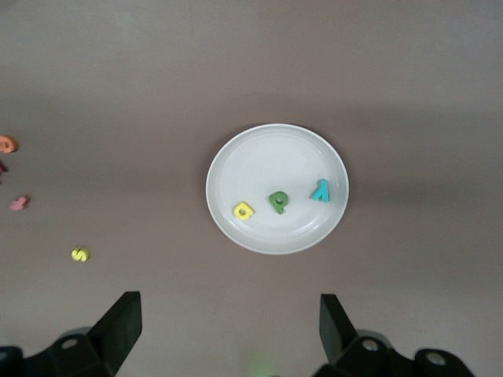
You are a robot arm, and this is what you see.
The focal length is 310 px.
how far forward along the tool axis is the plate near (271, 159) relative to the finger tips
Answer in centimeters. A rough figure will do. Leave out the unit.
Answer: 27
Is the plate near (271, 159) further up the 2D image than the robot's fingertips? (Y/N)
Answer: Y
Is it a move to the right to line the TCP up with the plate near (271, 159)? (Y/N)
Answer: Y
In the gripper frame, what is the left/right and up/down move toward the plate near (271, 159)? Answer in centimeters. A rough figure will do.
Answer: 4 right; 7 up
